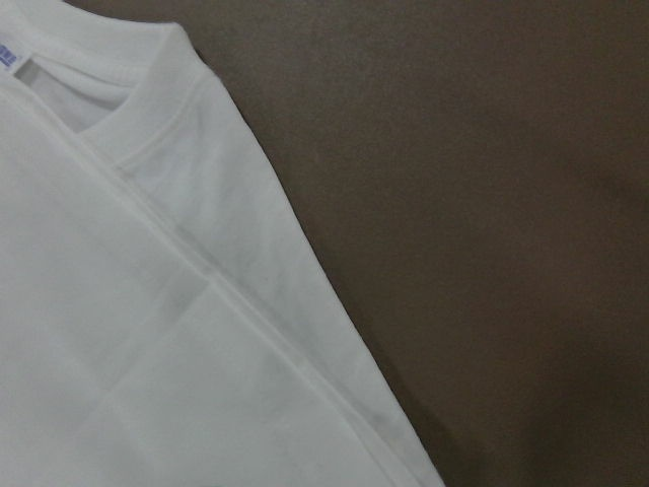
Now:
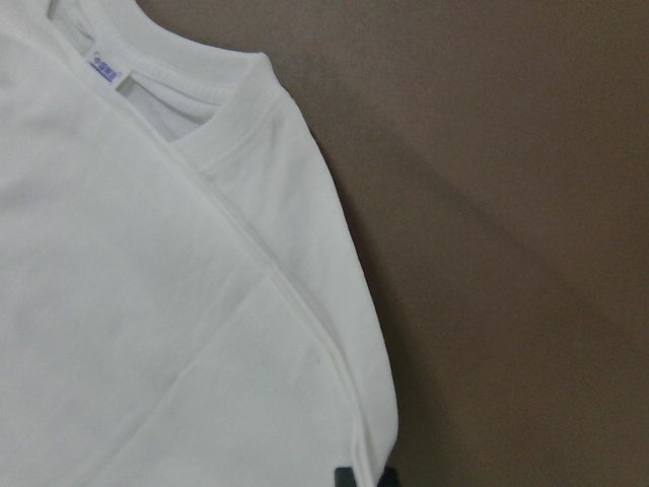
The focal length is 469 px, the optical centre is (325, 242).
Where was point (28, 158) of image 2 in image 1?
out of view
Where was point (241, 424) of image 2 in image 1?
out of view
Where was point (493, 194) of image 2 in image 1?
[545, 238]
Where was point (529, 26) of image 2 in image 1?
[596, 15]
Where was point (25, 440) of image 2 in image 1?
out of view
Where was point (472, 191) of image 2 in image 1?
[516, 233]
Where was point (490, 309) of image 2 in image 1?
[540, 396]
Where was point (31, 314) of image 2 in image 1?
out of view
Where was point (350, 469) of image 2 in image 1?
out of view
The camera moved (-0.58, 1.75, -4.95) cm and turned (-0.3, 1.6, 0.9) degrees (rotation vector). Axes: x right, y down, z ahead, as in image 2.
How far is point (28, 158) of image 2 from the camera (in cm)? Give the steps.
Match in image 1: out of view, so can't triangulate
Estimated depth ≈ 25.9 cm
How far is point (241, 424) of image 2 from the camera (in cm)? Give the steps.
Match in image 1: out of view, so can't triangulate
Estimated depth ≈ 20.7 cm
